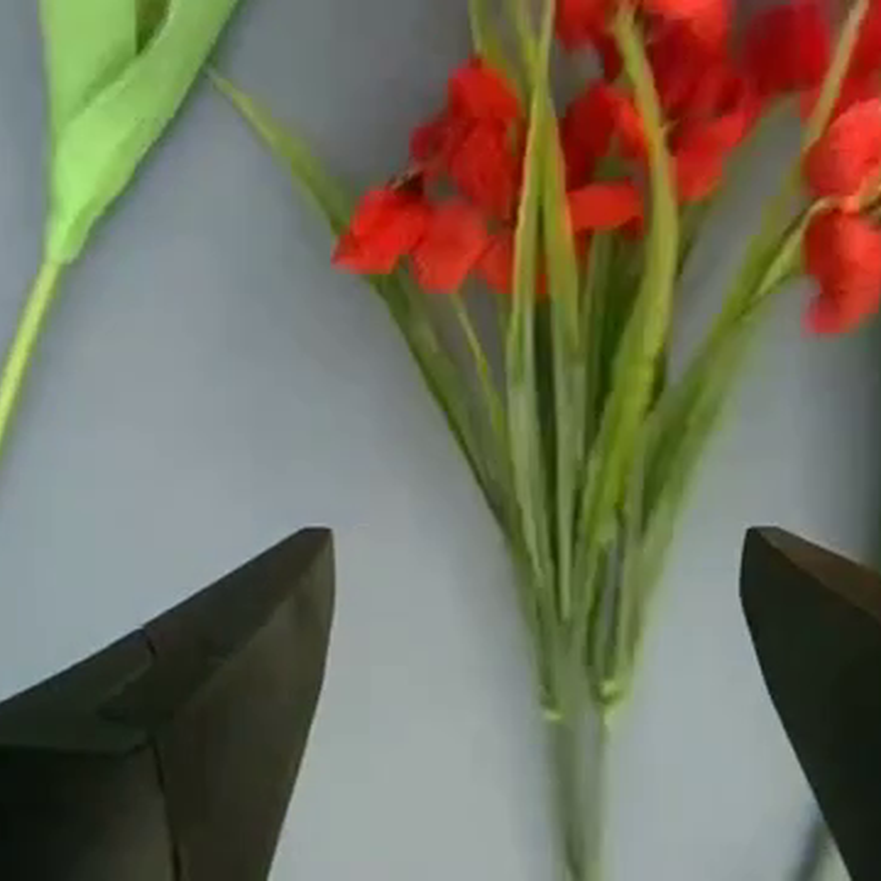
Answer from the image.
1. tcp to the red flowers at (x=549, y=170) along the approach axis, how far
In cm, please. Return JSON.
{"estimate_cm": 5.0}
